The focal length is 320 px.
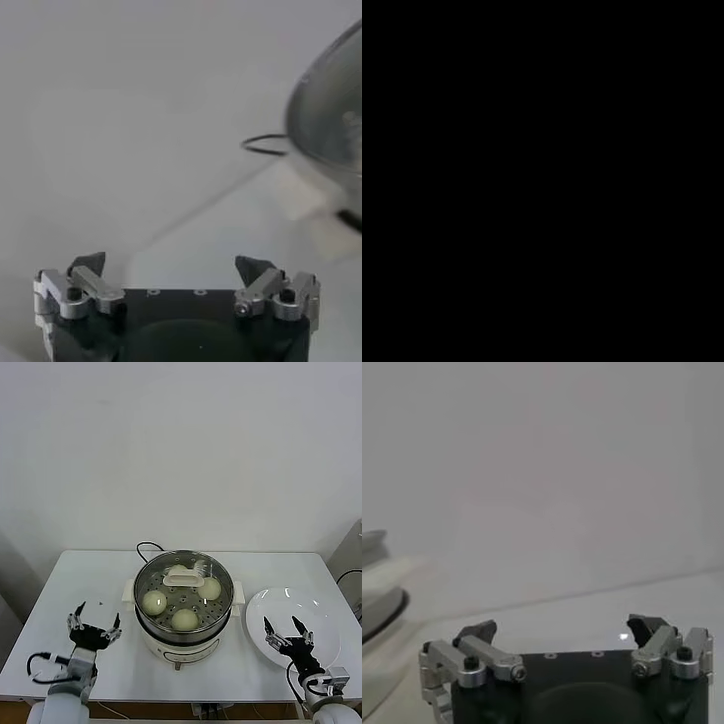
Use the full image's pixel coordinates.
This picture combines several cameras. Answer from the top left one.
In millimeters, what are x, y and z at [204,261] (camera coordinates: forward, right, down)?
(548, 38, 136)

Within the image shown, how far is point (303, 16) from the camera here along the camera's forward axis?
0.553 meters

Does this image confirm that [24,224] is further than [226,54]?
Yes

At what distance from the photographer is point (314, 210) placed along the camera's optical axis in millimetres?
514

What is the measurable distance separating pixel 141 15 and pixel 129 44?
5.0cm

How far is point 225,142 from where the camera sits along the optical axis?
0.651 m

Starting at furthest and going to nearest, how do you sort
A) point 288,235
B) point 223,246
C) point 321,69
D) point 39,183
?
1. point 39,183
2. point 223,246
3. point 288,235
4. point 321,69

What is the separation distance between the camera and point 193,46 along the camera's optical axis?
56.1 centimetres

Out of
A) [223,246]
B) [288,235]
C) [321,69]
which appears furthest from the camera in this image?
[223,246]

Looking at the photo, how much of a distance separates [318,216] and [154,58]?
1.220ft

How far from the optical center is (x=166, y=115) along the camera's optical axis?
2.017 ft

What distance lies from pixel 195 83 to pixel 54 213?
400 millimetres

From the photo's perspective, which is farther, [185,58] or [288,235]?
[185,58]

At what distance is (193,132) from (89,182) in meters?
0.236

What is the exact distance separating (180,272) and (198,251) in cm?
5.0

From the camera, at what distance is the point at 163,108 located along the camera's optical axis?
608 mm

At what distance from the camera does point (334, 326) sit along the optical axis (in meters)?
0.366

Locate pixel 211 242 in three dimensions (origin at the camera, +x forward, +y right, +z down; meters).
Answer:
(0.577, 0.053, 0.108)

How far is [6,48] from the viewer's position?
0.525 m

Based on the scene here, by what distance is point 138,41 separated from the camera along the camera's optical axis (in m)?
0.548

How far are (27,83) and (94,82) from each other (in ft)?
0.392

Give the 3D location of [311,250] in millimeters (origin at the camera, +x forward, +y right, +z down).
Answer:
(461, 179, 96)
